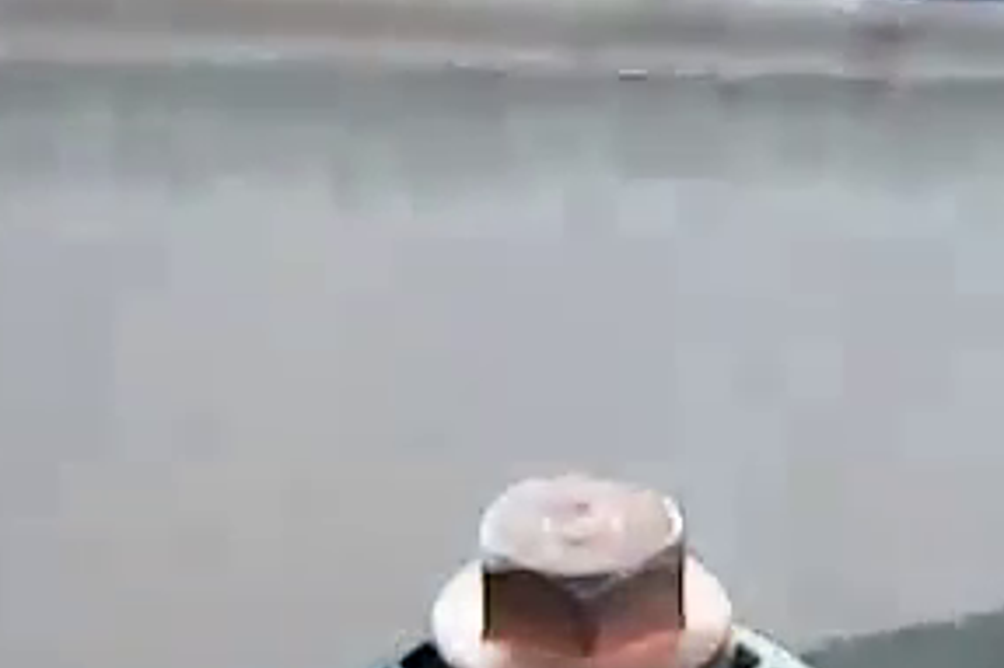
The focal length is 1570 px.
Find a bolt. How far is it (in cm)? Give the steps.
Location: (585, 561)
Edges: (481, 566), (683, 566)
Size in pixels = 683 - 481 = 202 px
Physical size ~ 1.5 cm
Distance from the camera = focal length * physical size / size in pixels = 1570 * 1.5 / 202 = 11.7 cm
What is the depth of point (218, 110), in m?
0.443
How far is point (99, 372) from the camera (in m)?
0.454
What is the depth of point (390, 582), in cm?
53.1
